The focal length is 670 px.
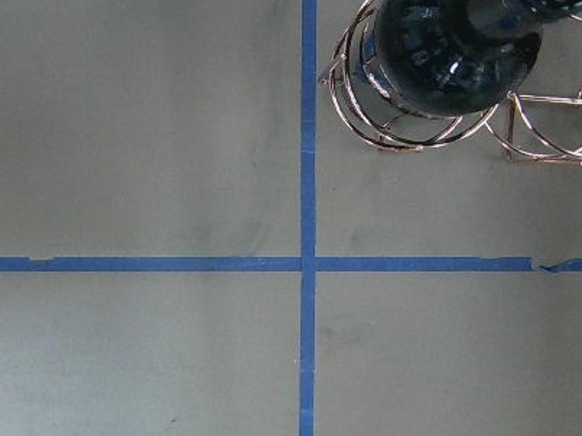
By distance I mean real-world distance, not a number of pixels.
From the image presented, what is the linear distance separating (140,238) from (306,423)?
0.17 m

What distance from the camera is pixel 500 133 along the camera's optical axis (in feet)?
1.50

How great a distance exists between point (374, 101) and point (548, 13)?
0.783ft

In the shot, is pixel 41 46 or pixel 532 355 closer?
pixel 41 46

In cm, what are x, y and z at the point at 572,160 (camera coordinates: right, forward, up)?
(15.3, 36.9, 3.1)

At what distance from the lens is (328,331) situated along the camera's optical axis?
0.46 m

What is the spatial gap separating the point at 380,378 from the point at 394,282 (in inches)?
2.69

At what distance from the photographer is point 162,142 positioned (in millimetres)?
447

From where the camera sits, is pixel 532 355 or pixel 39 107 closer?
pixel 39 107

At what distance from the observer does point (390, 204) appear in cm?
45.7

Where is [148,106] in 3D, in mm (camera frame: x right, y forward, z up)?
(-96, 444, 75)

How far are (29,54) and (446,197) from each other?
0.30 m

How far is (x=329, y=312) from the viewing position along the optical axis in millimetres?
460

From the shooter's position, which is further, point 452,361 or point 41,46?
point 452,361

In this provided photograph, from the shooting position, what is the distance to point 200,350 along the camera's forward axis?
458mm

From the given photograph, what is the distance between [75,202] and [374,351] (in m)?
0.23

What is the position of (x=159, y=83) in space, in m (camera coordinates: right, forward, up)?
(-0.088, 0.444, 0.090)

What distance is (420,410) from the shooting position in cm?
46.8

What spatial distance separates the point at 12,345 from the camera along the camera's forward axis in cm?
45.1

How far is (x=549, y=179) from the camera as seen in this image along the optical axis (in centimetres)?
46.1

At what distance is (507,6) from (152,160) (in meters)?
0.28
